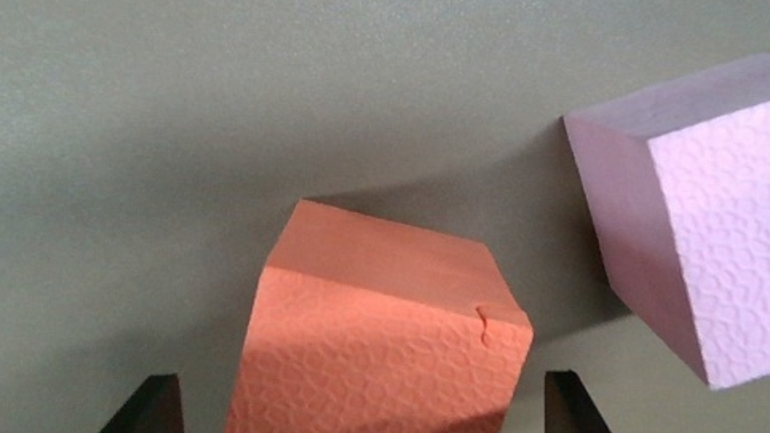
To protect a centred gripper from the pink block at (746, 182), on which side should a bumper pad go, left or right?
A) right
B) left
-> A
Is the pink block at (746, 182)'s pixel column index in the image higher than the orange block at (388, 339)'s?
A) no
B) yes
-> B
